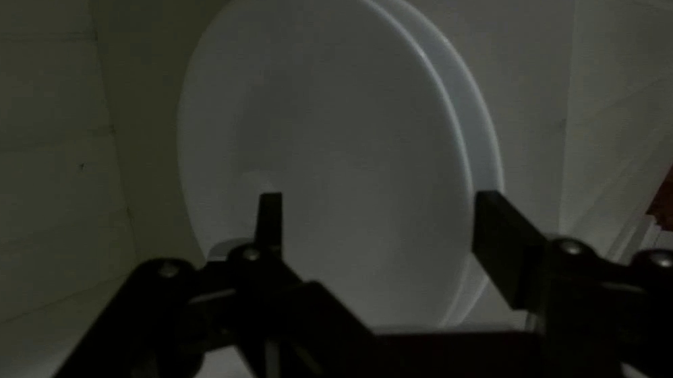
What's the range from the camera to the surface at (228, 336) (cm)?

Close to 11.4cm.

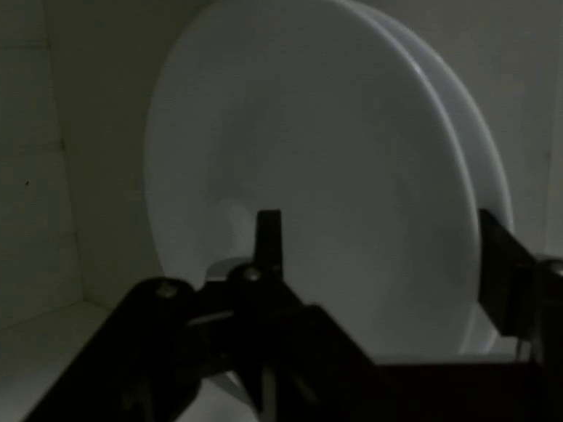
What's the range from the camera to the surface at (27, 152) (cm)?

Close to 33.7cm.

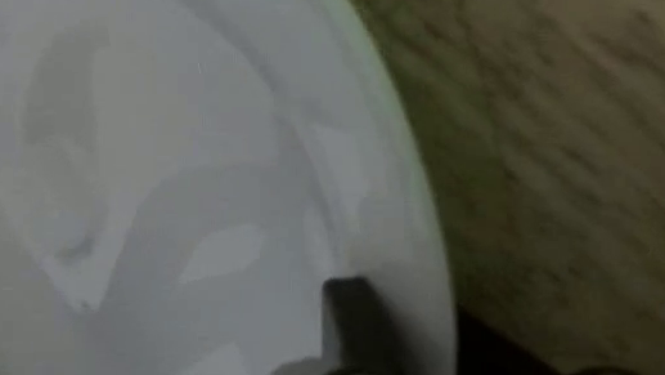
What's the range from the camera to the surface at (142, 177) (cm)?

Close to 20.5cm.

